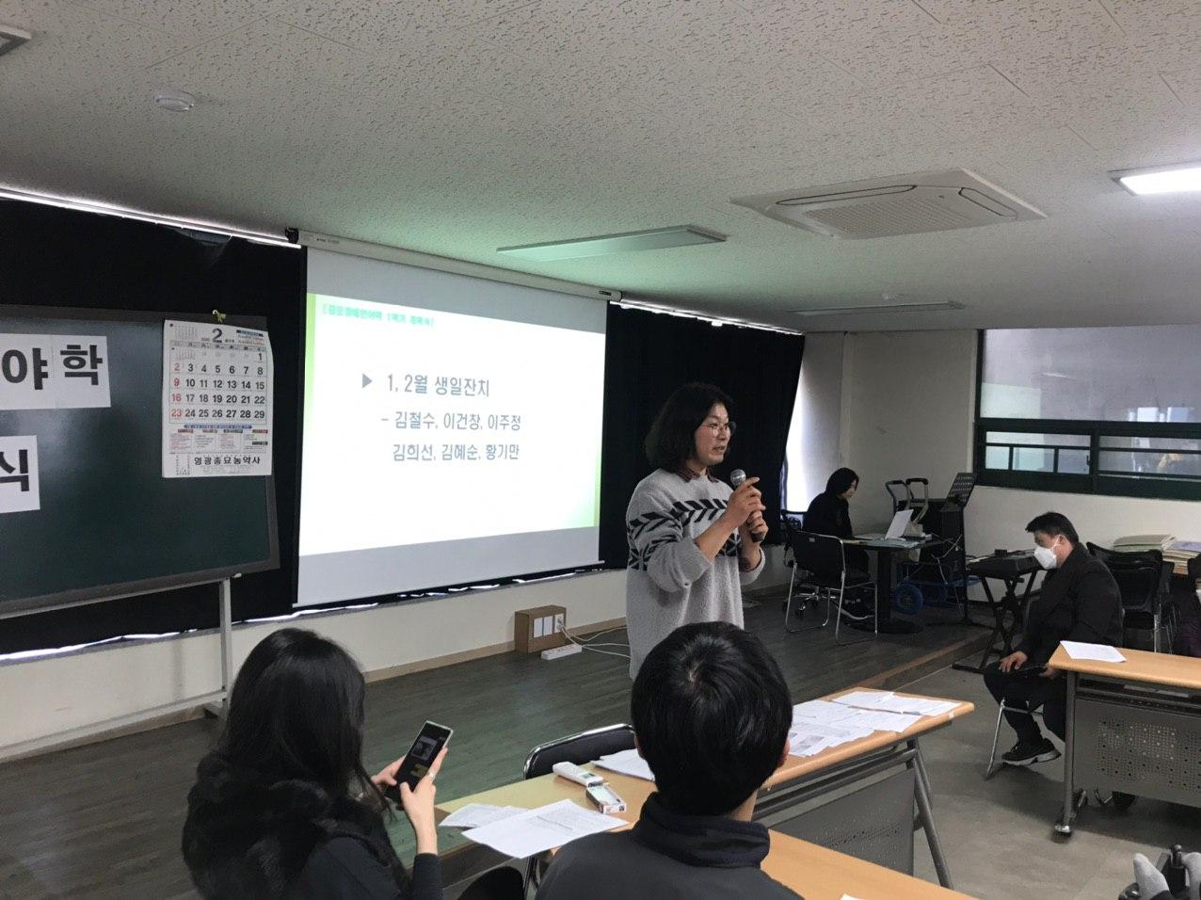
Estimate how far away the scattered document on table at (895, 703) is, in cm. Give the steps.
Edges: (835, 697), (952, 710)
Physical span ~ 36.4 cm
Apparent span = sqrt((952 - 835)**2 + (710 - 697)**2) = 118 px
Focal length ~ 890 px
Distance from the camera = focal length * physical span / apparent span = 890 * 36.4 / 118 = 274.5 cm
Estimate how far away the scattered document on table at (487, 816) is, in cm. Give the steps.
Edges: (439, 824), (526, 810)
Physical span ~ 18.4 cm
Apparent span = sqrt((526 - 439)**2 + (824 - 810)**2) = 88 px
Distance from the camera = focal length * physical span / apparent span = 890 * 18.4 / 88 = 186.1 cm
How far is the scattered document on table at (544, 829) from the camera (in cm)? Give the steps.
Edges: (462, 834), (626, 824)
Physical span ~ 32.9 cm
Apparent span = sqrt((626 - 462)**2 + (834 - 824)**2) = 164 px
Distance from the camera = focal length * physical span / apparent span = 890 * 32.9 / 164 = 178.5 cm
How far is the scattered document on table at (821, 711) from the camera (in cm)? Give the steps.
Edges: (793, 710), (855, 713)
Physical span ~ 18.5 cm
Apparent span = sqrt((855 - 793)**2 + (713 - 710)**2) = 62 px
Distance from the camera = focal length * physical span / apparent span = 890 * 18.5 / 62 = 265.6 cm
